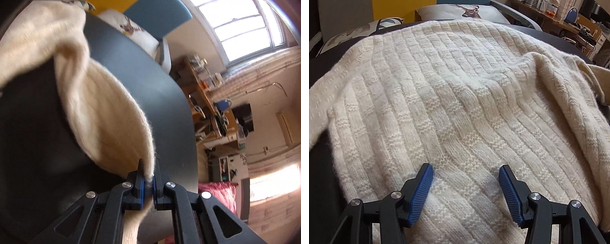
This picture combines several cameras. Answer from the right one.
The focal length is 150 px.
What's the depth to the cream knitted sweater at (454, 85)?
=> About 146 millimeters
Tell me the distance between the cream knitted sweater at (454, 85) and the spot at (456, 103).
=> About 21 millimeters
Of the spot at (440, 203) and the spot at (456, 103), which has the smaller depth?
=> The spot at (440, 203)
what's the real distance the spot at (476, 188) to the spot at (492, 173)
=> About 20 millimeters
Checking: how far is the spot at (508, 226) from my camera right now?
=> About 95 millimeters
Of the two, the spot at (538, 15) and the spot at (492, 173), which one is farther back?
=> The spot at (538, 15)
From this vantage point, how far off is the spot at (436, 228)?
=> About 89 millimeters
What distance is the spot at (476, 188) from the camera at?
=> About 114 millimeters
